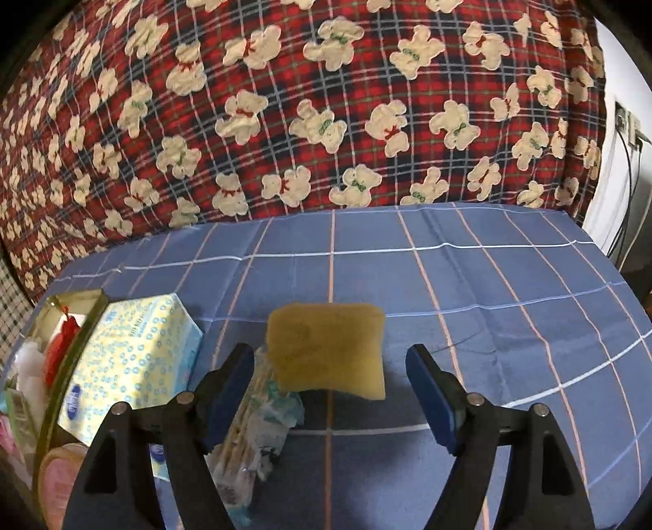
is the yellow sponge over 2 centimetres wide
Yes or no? Yes
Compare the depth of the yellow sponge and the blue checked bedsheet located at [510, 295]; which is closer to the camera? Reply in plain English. The yellow sponge, I think.
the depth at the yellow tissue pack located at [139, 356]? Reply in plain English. It's roughly 11.7 centimetres from the lens.
